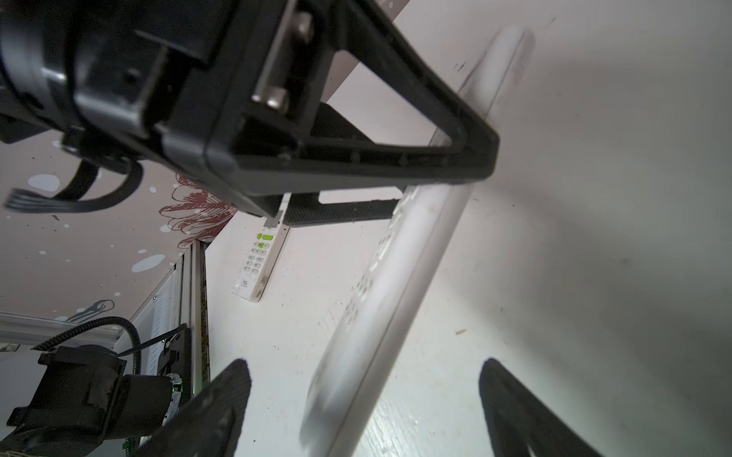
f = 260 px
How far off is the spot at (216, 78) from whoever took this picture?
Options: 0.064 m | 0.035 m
0.064 m
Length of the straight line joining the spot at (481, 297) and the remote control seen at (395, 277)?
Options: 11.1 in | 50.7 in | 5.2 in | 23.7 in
5.2 in
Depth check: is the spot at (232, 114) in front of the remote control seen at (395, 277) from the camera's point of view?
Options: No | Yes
Yes
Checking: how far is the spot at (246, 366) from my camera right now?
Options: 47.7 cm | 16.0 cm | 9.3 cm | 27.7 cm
9.3 cm
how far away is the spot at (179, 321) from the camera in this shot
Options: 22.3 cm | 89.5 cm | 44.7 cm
44.7 cm
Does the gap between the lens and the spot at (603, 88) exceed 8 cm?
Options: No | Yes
Yes
